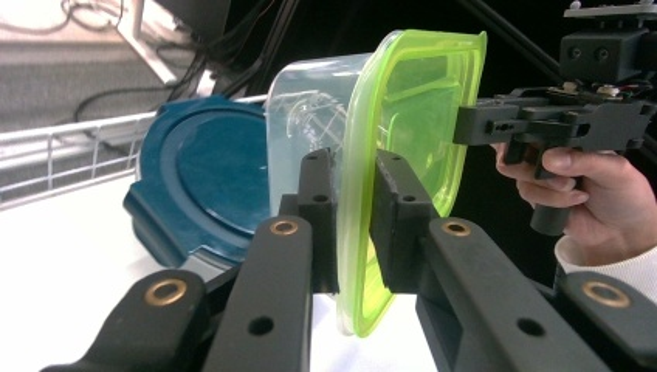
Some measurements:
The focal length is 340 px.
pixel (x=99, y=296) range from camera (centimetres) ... 36
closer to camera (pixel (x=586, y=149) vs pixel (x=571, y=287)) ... pixel (x=571, y=287)
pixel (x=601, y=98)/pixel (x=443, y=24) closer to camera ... pixel (x=601, y=98)
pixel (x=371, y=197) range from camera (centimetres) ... 10
